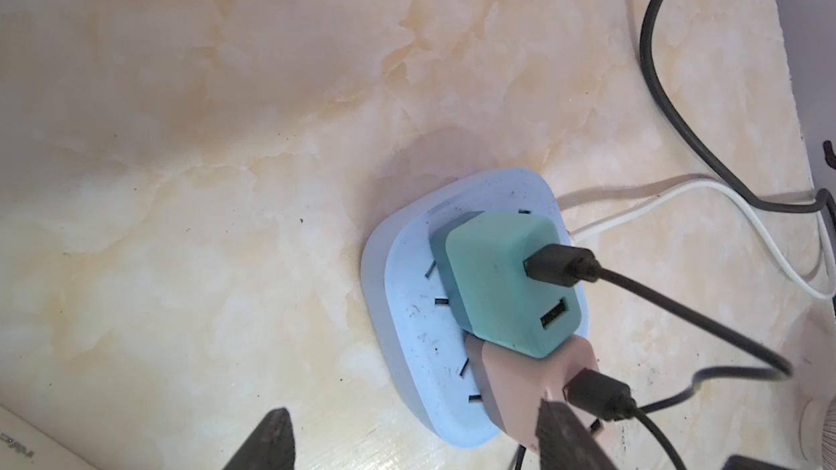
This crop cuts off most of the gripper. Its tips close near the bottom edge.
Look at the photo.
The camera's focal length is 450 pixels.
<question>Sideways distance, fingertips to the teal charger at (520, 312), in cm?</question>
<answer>right by 3.6 centimetres</answer>
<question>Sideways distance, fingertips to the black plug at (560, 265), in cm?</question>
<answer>right by 4.7 centimetres</answer>
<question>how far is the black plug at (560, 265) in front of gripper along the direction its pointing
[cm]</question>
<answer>5.1 centimetres</answer>
